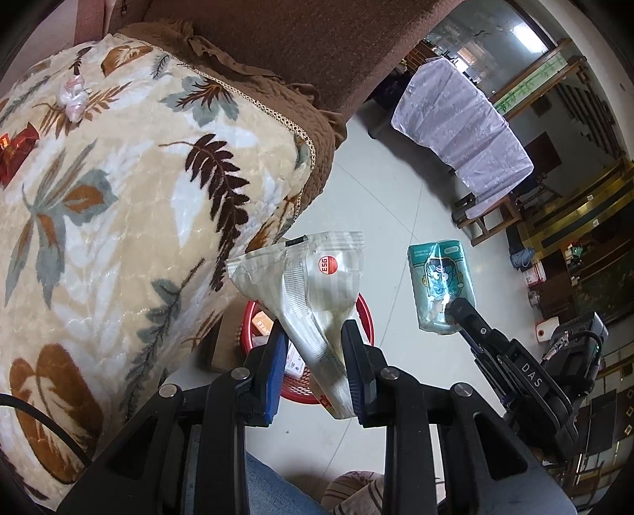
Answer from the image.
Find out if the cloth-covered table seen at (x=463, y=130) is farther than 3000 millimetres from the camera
No
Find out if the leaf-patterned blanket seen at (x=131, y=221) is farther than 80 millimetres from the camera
Yes
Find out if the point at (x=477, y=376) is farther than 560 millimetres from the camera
Yes
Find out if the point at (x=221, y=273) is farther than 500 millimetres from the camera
No
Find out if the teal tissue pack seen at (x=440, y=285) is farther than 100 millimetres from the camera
Yes
